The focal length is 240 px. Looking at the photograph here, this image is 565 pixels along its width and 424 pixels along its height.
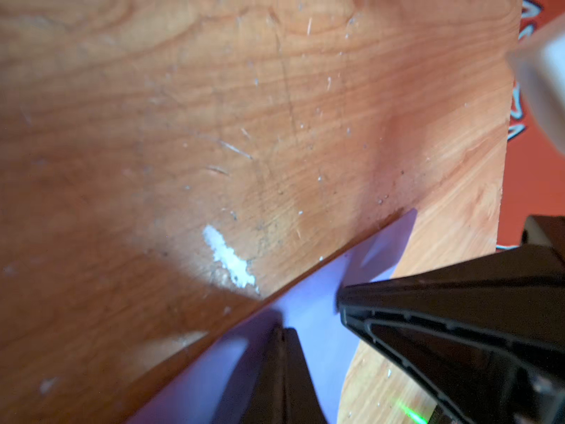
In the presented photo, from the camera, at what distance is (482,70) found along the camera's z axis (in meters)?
0.210

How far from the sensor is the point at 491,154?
27.1 centimetres

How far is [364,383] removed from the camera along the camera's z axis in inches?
6.25

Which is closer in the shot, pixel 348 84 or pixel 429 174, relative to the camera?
pixel 348 84

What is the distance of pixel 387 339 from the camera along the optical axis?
0.119 m

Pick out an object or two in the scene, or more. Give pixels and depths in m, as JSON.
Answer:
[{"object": "paper", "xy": [310, 311], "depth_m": 0.111}]

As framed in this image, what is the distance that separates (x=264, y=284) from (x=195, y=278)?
0.028 meters

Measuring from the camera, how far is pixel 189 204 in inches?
2.70

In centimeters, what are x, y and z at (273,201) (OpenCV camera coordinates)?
(-0.3, -0.4, 8.7)

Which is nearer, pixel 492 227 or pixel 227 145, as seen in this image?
pixel 227 145

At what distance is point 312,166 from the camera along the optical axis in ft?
0.318

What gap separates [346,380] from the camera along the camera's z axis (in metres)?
0.143

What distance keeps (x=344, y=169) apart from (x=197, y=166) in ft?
0.225

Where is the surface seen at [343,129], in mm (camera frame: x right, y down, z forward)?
(27, -35, 105)

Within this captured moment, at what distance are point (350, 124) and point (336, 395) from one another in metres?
0.138

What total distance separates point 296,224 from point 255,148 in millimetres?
34

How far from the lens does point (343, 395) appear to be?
0.144 meters

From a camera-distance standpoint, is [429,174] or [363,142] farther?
[429,174]
